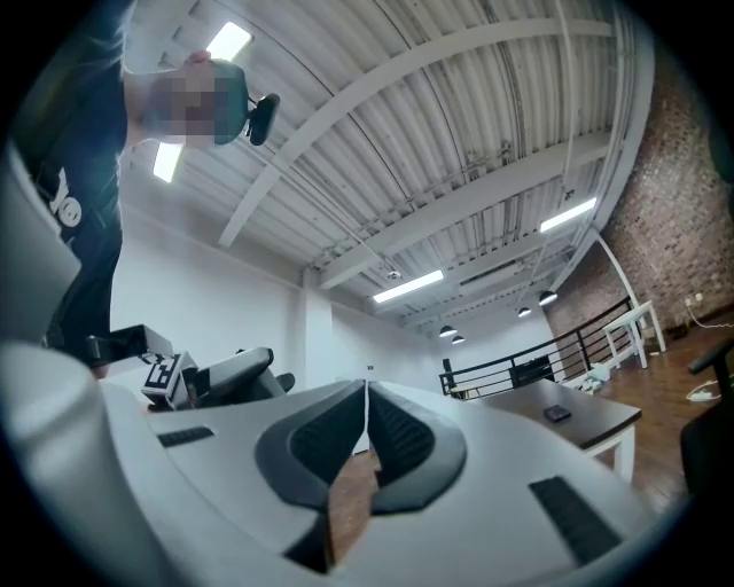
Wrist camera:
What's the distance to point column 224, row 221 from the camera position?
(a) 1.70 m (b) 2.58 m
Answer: a
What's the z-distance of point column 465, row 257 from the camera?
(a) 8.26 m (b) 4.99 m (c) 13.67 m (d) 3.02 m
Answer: d
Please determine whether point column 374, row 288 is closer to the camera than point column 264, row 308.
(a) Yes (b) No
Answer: b
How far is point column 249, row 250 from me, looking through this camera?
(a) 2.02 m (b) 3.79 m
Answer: a
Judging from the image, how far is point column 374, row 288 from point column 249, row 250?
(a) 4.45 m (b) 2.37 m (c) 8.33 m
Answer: b
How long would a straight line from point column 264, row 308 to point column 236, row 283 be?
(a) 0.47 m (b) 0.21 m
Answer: a
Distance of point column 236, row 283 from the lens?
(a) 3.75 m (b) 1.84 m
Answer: b
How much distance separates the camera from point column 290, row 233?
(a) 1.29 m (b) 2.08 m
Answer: b
